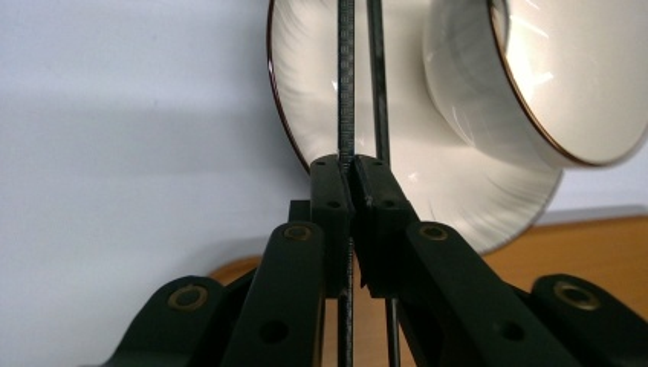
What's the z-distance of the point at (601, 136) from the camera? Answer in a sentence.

From the viewpoint of this photo, the point at (601, 136) is 15.1 cm away.

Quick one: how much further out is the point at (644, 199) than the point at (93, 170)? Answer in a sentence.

The difference in camera distance, the point at (644, 199) minus the point at (93, 170), is 13.6 cm.

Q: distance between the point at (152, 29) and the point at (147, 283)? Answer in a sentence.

The segment joining the point at (152, 29) and the point at (147, 283) has a length of 10.7 cm.

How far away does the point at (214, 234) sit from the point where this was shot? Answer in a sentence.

By my estimate, the point at (214, 234) is 14.4 cm from the camera.

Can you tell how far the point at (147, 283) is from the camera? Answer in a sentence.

In camera coordinates, the point at (147, 283) has a depth of 13.3 cm.

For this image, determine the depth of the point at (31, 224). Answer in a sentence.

The range from the camera to the point at (31, 224) is 12.1 cm.

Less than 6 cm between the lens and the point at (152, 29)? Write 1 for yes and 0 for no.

0

